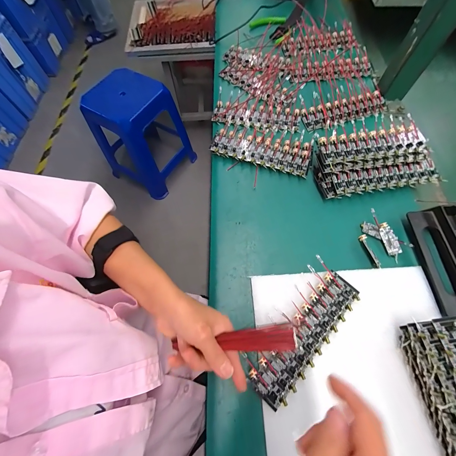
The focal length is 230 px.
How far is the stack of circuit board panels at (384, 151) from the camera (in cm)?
34.0
